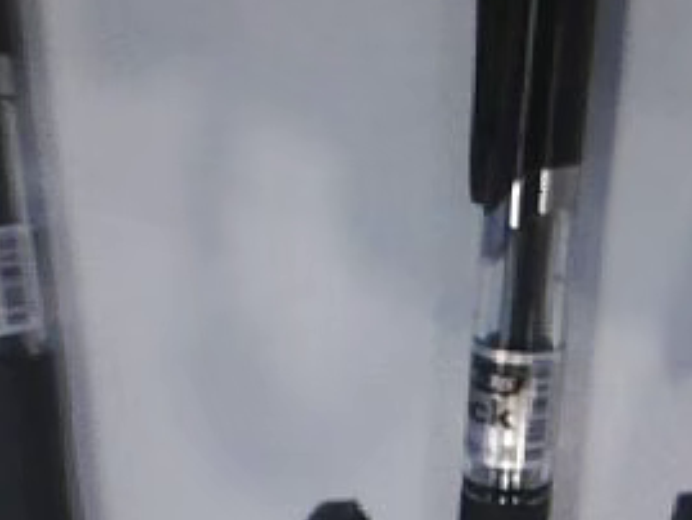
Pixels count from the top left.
Depth-wise, the spot at pixel (29, 426) or the spot at pixel (436, 142): which comes first? -> the spot at pixel (436, 142)
Has the spot at pixel (546, 63) got more than 10 inches of space between it and the camera? -> no
In this picture, how far from the camera is the spot at pixel (63, 238)? -> about 7.5 inches
Is the spot at pixel (459, 27) nearer to the camera than the spot at pixel (163, 338), or the other way round? -> the spot at pixel (459, 27)
How distant is the spot at pixel (29, 426) from the spot at pixel (163, 338)? -> about 0.9 inches
